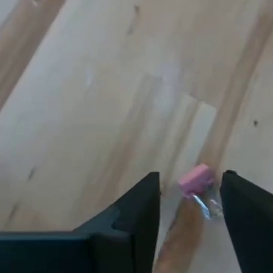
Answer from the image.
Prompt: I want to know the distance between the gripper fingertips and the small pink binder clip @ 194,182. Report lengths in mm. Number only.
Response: 5

